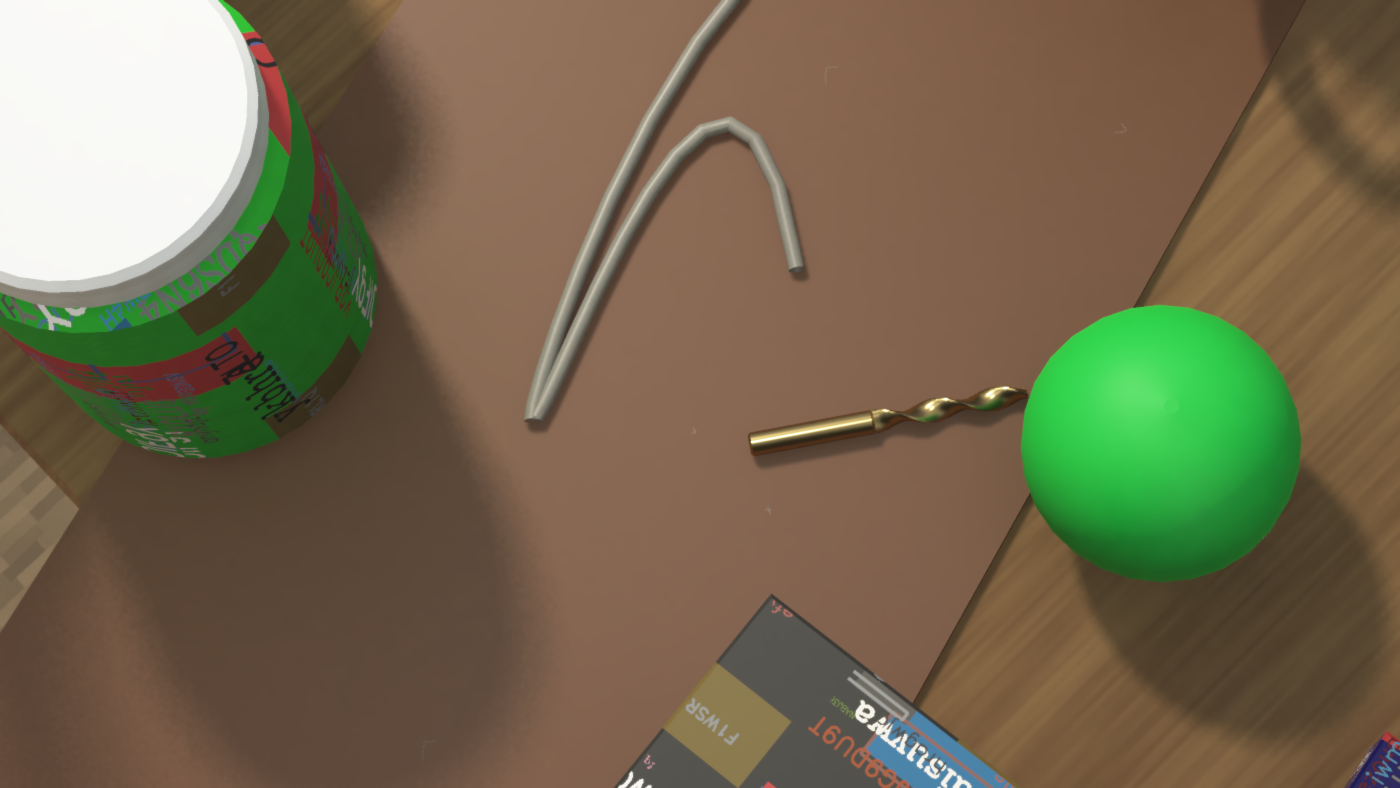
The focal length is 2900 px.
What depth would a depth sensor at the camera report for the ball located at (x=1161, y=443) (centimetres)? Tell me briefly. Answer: It's about 66.6 centimetres away.
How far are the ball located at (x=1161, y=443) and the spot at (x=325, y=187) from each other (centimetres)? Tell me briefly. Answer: Estimated: 20.5 centimetres.
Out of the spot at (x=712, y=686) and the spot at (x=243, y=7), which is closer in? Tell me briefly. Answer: The spot at (x=712, y=686) is in front.
